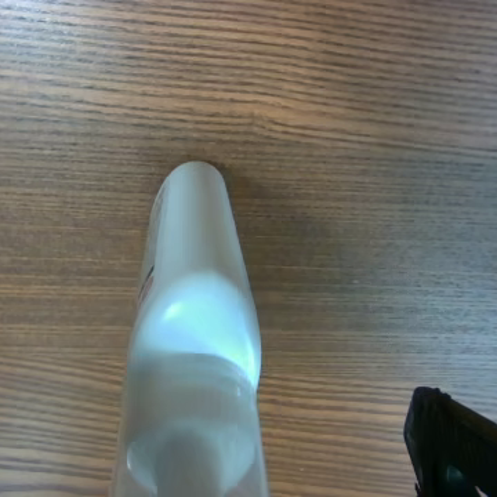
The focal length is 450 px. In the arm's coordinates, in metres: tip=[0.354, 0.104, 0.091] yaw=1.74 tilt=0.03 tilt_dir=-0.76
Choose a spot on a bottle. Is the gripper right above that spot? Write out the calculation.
Bottle: pixel (188, 450)
Going straight down, the gripper lands at: (190, 408)
Gap right in the image: about 0.000 m
Gap up in the image: about 0.003 m
Image right, in the arm's axes = (cos(yaw), sin(yaw)) = (cos(1.74), sin(1.74)) = (-0.168, 0.986)
Image up, in the arm's axes = (-sin(yaw), cos(yaw)) = (-0.986, -0.168)
Move = gap right * image right + gap up * image up = 0.000 * (-0.168, 0.986) + 0.003 * (-0.986, -0.168) = (-0.003, -0.001) m
New position = tip + move = (0.354, 0.104) + (-0.003, -0.001) = (0.351, 0.103) m
Distance to move = sqrt((-0.003)^2 + (-0.001)^2) = 0.003 m
Lined up (within 0.02 m)? 0.003 < 0.02, so yes
